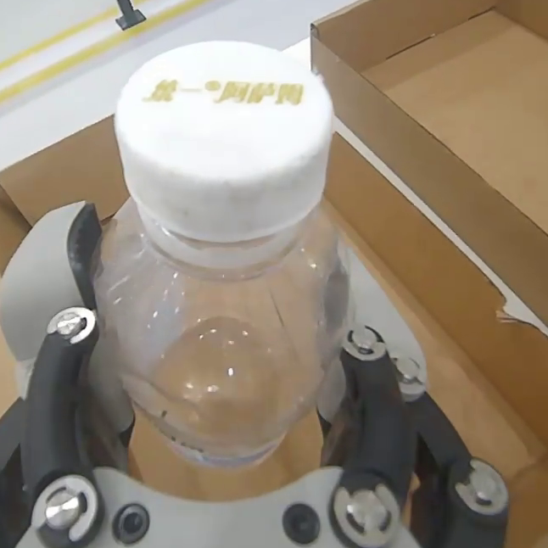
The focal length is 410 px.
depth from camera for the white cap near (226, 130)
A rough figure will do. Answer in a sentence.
From the lens, the white cap near (226, 130) is about 7 centimetres away.

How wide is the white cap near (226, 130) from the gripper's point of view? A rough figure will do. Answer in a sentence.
Measured across, the white cap near (226, 130) comes to 3 centimetres.

